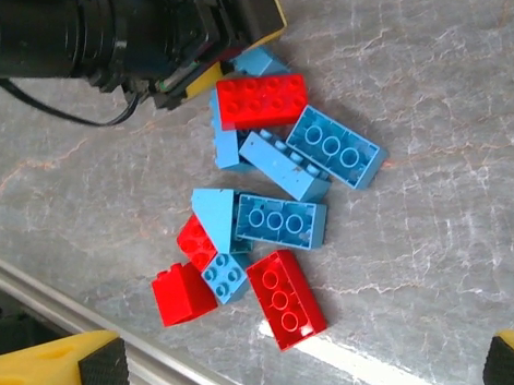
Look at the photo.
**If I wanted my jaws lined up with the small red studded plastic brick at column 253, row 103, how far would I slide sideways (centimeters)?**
3.6 left

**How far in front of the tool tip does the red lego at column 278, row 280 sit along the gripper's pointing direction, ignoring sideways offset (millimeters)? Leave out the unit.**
173

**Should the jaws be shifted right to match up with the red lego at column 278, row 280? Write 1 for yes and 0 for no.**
0

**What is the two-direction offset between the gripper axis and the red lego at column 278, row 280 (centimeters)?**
1.8 left, then 11.7 down

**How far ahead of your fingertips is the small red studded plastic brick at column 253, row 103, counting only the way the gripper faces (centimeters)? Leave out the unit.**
23.1

